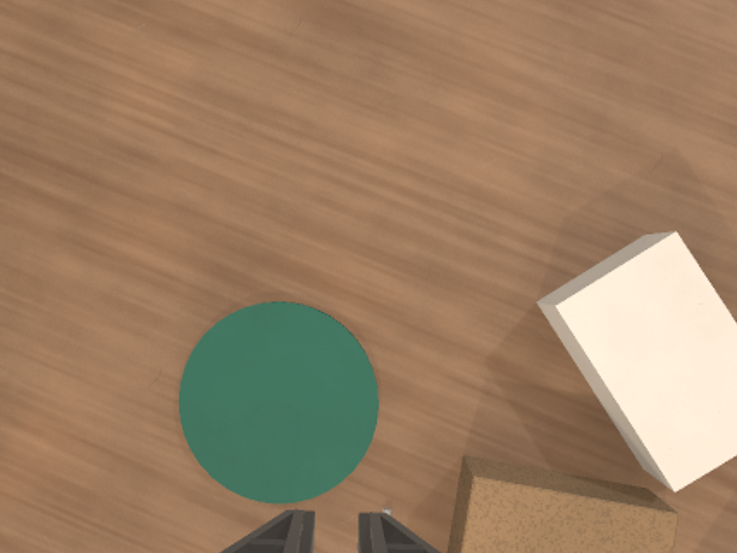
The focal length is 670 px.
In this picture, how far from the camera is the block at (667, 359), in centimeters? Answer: 27.9 centimeters or so.
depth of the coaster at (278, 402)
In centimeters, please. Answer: Depth: 30.7 centimeters.
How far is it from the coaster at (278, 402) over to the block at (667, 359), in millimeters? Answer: 165 millimeters or so.
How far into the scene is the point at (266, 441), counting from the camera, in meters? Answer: About 0.307 meters.
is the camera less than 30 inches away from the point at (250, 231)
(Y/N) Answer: Y
